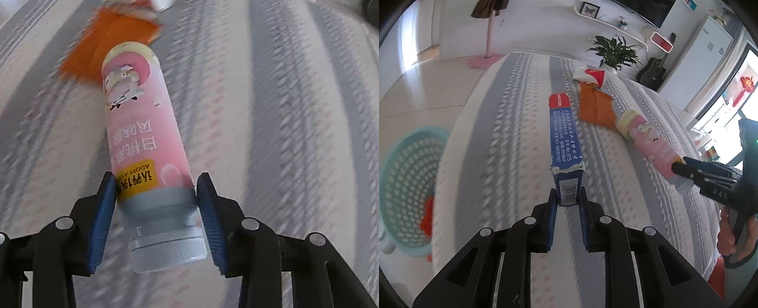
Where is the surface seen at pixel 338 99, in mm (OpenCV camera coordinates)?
(184, -58, 237)

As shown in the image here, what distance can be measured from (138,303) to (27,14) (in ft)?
1.322

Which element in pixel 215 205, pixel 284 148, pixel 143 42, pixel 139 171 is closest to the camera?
pixel 215 205

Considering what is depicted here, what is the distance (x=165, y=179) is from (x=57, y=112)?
0.146 m

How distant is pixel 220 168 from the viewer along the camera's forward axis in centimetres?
19.0

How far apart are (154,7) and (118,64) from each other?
0.559 ft

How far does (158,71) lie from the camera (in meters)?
0.145

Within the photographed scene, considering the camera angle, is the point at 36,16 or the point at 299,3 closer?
the point at 36,16

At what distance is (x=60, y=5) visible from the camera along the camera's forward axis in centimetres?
26.0

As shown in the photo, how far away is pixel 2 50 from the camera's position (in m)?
0.216

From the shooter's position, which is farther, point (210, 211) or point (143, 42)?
point (143, 42)

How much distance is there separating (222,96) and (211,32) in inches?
3.88

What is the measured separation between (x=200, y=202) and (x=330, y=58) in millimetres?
292

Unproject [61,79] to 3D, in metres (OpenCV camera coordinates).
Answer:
(-0.132, -0.075, 0.207)

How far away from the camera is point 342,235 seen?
17.5cm

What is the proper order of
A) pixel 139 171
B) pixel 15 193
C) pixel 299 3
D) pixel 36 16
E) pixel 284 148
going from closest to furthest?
1. pixel 139 171
2. pixel 15 193
3. pixel 284 148
4. pixel 36 16
5. pixel 299 3

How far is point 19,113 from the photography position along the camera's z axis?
7.32 inches

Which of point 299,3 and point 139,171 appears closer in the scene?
point 139,171

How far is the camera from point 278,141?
20.5cm

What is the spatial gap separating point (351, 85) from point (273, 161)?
7.28 inches

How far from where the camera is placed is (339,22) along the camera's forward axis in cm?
31.7

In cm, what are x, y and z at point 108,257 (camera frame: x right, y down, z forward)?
(-5.6, 7.7, 15.2)

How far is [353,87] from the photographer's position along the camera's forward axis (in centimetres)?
25.0
